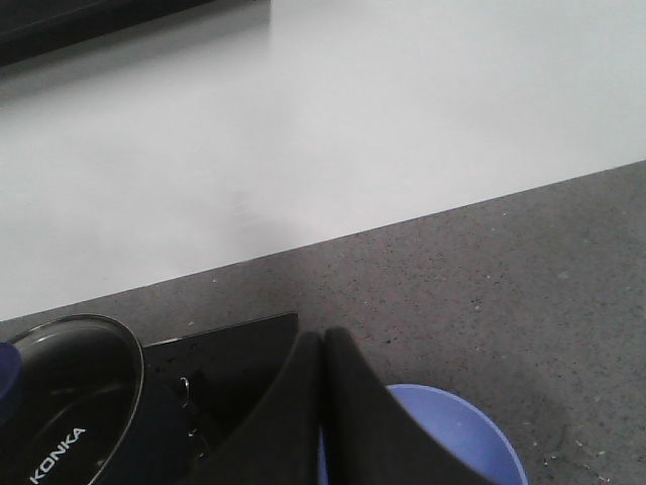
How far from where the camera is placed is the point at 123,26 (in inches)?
14.52

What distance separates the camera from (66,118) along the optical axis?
474mm

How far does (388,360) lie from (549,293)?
0.544 ft

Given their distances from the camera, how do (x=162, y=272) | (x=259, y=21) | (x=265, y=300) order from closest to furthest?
(x=259, y=21) → (x=265, y=300) → (x=162, y=272)

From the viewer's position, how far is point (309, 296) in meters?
0.548

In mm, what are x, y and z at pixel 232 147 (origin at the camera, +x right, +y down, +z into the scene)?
(-97, -88, 510)

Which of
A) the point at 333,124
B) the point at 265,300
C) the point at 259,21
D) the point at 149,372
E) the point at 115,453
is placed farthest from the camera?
the point at 265,300

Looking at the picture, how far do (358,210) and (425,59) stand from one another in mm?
189

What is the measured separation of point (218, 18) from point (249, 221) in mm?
230

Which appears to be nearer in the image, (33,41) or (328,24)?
(33,41)

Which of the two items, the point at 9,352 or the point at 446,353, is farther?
the point at 446,353

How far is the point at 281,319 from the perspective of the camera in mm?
528

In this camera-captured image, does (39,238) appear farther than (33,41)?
Yes

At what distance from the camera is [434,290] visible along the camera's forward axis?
509 millimetres

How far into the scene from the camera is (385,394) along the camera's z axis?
0.083 metres

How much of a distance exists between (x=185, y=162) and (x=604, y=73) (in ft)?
1.413

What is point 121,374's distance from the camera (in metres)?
0.352

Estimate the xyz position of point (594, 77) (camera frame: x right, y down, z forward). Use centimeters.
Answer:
(26.5, -15.3, 49.4)

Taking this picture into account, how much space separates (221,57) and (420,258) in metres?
0.290

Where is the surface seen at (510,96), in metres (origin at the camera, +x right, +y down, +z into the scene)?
(0.185, -0.136, 0.501)

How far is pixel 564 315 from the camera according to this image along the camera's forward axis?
0.450 m

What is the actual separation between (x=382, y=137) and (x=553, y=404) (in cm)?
29.3

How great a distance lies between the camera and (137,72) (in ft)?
1.478
